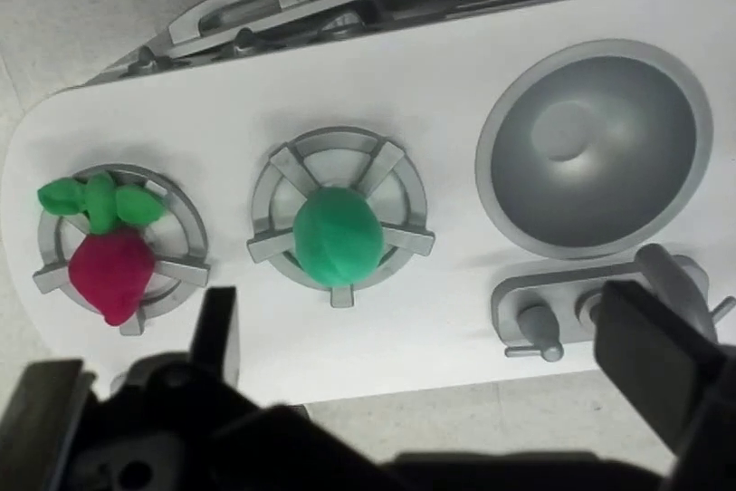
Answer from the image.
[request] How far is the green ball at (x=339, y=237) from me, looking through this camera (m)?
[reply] It's roughly 0.440 meters from the lens.
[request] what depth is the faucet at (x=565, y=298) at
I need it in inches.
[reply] Somewhere near 20.0 inches.
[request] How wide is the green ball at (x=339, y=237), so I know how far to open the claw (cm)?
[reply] Best guess: 6.3 centimeters.
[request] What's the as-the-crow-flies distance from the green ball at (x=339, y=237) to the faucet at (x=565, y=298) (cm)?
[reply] I'd say 19.3 centimeters.
